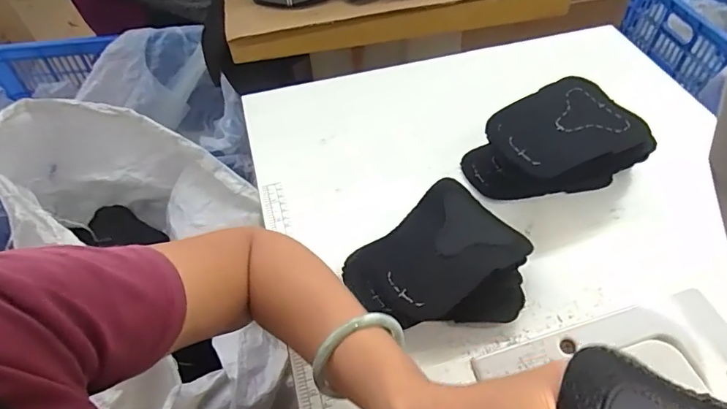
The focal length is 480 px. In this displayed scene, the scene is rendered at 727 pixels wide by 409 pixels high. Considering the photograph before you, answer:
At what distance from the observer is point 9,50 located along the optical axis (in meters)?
1.022

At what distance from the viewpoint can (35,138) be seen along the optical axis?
680 mm

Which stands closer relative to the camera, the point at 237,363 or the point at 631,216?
the point at 631,216

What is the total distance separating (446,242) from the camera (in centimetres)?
41.5

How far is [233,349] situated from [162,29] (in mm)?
781

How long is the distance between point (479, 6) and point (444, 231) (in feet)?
1.521

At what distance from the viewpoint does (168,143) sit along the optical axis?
0.715 metres

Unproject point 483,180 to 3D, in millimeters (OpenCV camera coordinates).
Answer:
(126, -26, 502)

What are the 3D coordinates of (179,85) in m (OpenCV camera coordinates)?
(-0.413, -0.267, 1.074)

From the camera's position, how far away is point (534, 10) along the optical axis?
2.460ft

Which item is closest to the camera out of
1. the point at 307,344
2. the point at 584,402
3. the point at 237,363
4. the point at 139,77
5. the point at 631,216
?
the point at 584,402

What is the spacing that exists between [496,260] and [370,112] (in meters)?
0.237

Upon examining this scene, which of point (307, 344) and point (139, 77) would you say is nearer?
point (307, 344)

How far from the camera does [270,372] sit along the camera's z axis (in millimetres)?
561

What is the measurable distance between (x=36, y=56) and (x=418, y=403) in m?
1.176

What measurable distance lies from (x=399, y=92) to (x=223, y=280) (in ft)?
1.065

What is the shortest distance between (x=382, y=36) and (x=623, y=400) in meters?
0.647

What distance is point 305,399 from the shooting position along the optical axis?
38.0 centimetres

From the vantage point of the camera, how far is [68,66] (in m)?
1.074

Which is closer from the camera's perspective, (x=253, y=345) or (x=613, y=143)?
(x=613, y=143)

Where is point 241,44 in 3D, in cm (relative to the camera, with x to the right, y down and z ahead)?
(-17.8, -23.4, 70.1)

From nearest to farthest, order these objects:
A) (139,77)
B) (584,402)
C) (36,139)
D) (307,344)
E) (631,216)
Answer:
(584,402), (307,344), (631,216), (36,139), (139,77)

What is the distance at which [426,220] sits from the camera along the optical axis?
0.434 metres
